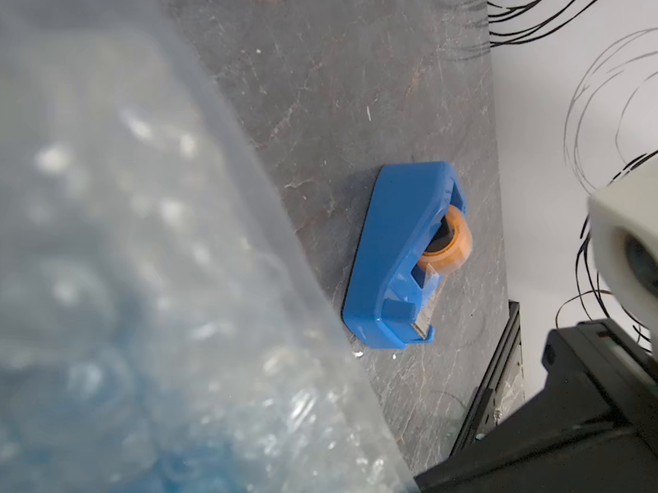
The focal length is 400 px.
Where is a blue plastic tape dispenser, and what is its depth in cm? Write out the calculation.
Pixel: (399, 252)
Edge pixels: (387, 349), (438, 162)
Size in pixels = √((438 - 387)² + (349 - 162)²) = 194 px
Real size ≈ 11.8 cm
Depth = focal length · real size / size in pixels = 400 · 11.8 / 194 = 24.3 cm
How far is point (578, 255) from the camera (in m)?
0.596
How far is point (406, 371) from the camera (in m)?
0.326
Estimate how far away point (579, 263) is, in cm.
60.0
